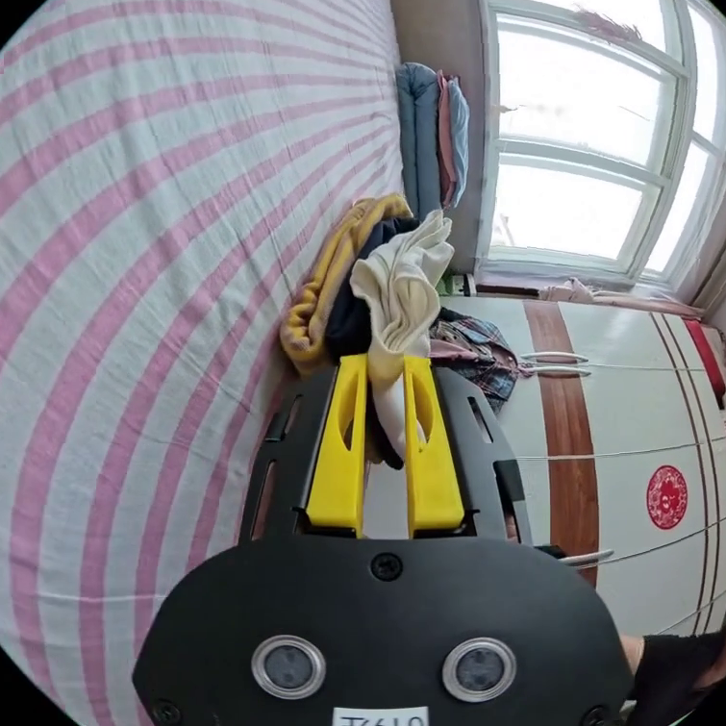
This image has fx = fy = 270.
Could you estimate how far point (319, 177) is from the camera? 24.8 centimetres
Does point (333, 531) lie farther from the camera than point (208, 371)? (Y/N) N
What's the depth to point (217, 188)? 13.0 centimetres
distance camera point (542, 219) 136.5 centimetres
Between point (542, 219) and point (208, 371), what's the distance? 198.4 centimetres
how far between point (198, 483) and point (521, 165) 179.3 centimetres
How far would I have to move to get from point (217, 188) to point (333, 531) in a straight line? 18.2 centimetres
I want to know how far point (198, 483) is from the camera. 13.1 centimetres
